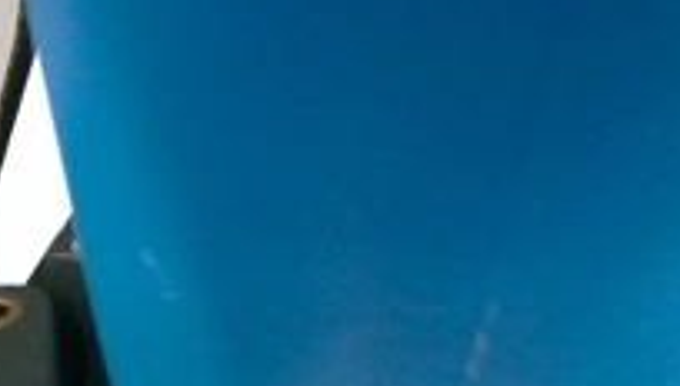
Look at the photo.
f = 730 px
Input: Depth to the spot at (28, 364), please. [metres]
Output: 0.070 m
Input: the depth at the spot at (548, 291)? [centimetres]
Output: 5.3 cm
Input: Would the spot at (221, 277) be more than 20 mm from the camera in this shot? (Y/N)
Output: Y
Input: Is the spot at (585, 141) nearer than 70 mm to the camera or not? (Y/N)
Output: Y
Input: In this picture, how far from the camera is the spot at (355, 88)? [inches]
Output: 1.7 in
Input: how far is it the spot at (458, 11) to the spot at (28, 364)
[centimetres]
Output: 5.5 cm
